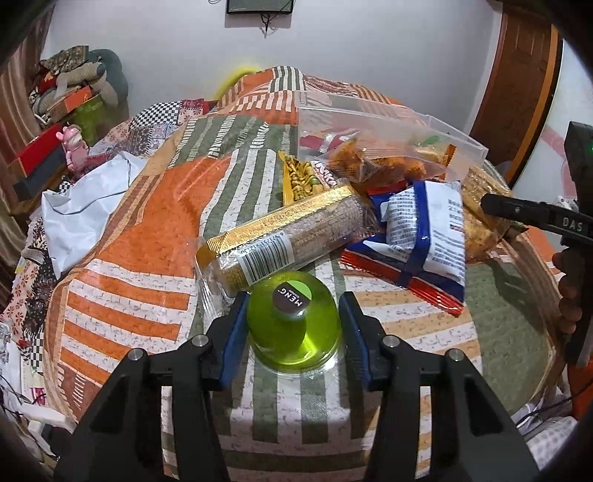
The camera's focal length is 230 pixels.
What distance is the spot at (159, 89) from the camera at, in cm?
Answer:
107.9 centimeters.
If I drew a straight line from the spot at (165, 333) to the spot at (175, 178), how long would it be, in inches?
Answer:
7.9 inches.
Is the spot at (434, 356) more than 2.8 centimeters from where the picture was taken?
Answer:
Yep.
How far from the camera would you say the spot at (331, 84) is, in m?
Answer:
0.665 meters.
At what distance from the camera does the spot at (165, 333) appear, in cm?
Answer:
12.1 centimeters.
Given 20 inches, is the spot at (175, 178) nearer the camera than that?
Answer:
Yep.
